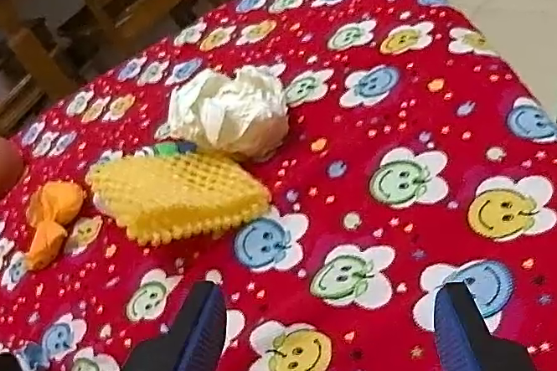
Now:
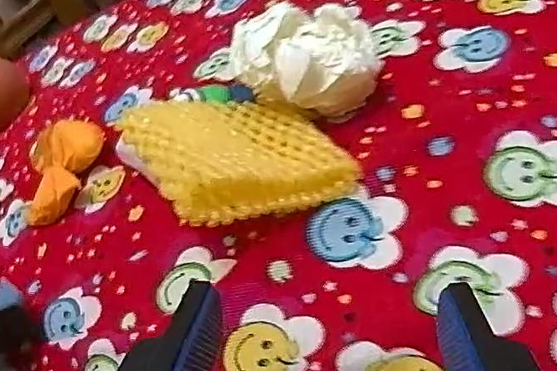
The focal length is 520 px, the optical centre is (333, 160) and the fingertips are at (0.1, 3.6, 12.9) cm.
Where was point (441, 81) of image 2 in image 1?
[343, 117]
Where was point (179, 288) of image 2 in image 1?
[142, 301]
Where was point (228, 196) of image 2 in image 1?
[166, 221]
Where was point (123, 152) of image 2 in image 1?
[97, 203]
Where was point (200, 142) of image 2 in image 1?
[146, 185]
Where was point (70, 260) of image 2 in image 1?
[62, 293]
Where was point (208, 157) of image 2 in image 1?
[151, 194]
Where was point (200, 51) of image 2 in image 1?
[160, 115]
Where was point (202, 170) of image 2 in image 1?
[144, 203]
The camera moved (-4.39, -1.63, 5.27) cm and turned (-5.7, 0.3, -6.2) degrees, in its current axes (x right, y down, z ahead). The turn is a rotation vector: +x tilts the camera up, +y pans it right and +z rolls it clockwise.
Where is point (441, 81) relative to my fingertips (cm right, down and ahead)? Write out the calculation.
In image 1: (343, 117)
Lens distortion: small
Corrected for the turn = (343, 117) rotated by (5.7, -0.3, 6.2) degrees = (348, 66)
Disparity in x = 348 - 441 = -93 px
Pixels from centre = 348 - 333 = 15 px
Depth = (focal length * move right - pixels from centre * move ahead) / disparity = (520 * (-4.39) - 15 * 5.27) / (-93) = (-2282.8 - 79.05) / (-93) = -2361.85 / (-93) = 25.4 cm
Right of the camera = (x - centre x) * depth / focal length = (441 - 333) * 25.4 / 520 = 5.3 cm
Down from the camera = (y - centre y) * depth / focal length = (81 - 160) * 25.4 / 520 = -3.9 cm
Offset = (right, down, depth) - fingertips = (5.3, -3.9, 25.4) - (0.1, 3.6, 12.9) = (5.2, -7.5, 12.5) cm
Would the fingertips close on that exact spot? no
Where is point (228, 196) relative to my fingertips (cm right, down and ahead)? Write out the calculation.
In image 1: (166, 221)
Lens distortion: too large to triangulate
Estimated depth ≈ 18.2 cm
Right of the camera = (x - centre x) * depth / focal length = (228 - 333) * 18.2 / 520 = -3.7 cm
Down from the camera = (y - centre y) * depth / focal length = (196 - 160) * 18.2 / 520 = 1.3 cm
Offset = (right, down, depth) - fingertips = (-3.7, 1.3, 18.2) - (0.1, 3.6, 12.9) = (-3.8, -2.3, 5.3) cm
Would the fingertips close on that exact spot? no
